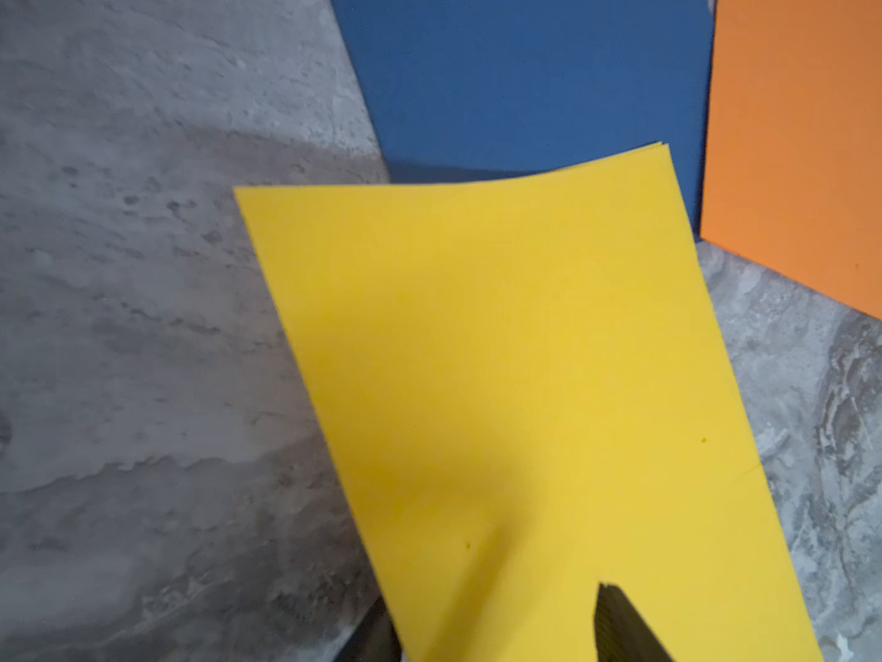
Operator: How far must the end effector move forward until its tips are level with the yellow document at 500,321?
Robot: 0.049 metres
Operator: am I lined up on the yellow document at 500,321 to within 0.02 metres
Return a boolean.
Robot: False
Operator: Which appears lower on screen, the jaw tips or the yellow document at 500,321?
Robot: The jaw tips
